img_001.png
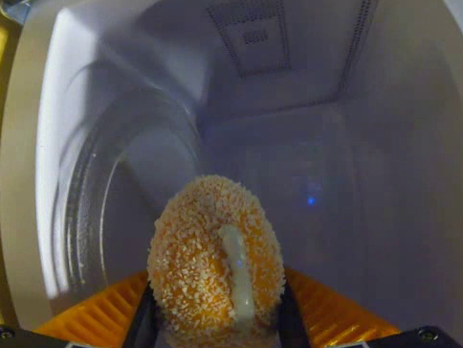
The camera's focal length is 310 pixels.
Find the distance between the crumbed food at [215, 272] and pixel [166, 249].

22mm

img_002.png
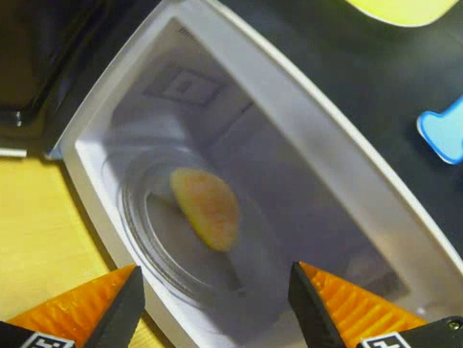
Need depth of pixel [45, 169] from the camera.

265mm

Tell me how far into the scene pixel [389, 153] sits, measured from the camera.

481mm

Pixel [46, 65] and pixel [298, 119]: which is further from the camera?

pixel [46, 65]

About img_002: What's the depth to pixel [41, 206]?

236mm

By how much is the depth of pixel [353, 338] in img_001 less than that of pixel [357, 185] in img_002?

71mm

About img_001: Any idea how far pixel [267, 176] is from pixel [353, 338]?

279mm

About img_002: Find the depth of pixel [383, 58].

460mm

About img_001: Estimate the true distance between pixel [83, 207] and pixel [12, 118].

56mm

